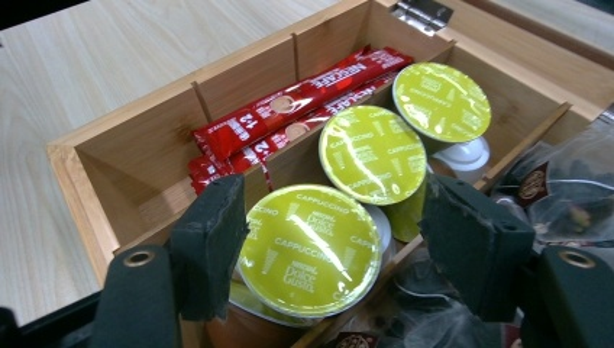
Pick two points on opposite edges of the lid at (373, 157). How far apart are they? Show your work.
True size ≈ 5.3 cm
Edge pixels: (333, 117), (411, 195)
Apparent size = sqrt((411 - 333)^2 + (195 - 117)^2) = 110 px
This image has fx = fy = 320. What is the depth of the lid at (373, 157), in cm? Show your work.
Distance from the camera = focal length * true size / apparent size = 320 * 5.3 / 110 = 15.4 cm
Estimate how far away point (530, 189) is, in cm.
14.9
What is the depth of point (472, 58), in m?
0.18
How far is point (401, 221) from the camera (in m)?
0.16
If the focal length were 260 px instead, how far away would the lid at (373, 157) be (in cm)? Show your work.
Distance from the camera = focal length * true size / apparent size = 260 * 5.3 / 110 = 12.5 cm
